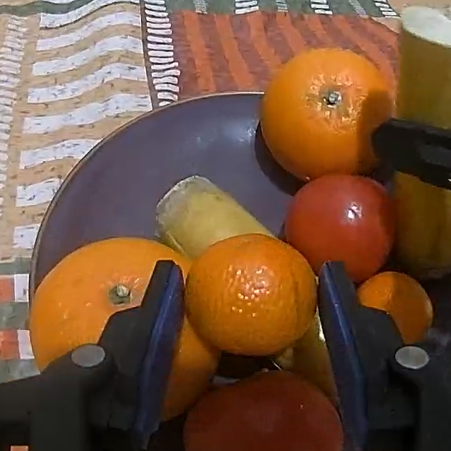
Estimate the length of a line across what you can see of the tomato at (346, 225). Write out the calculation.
Actual size ≈ 4.4 cm
Endpoints: (288, 210), (394, 238)
Apparent size = sqrt((394 - 288)^2 + (238 - 210)^2) = 110 px
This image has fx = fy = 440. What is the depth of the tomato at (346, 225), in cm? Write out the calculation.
Distance from the camera = focal length * actual size / apparent size = 440 * 4.4 / 110 = 17.6 cm
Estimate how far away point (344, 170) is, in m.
0.186
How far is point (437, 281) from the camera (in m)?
0.184
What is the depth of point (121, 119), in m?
0.221
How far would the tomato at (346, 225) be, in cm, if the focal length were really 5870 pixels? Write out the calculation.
Distance from the camera = focal length * actual size / apparent size = 5870 * 4.4 / 110 = 234.8 cm
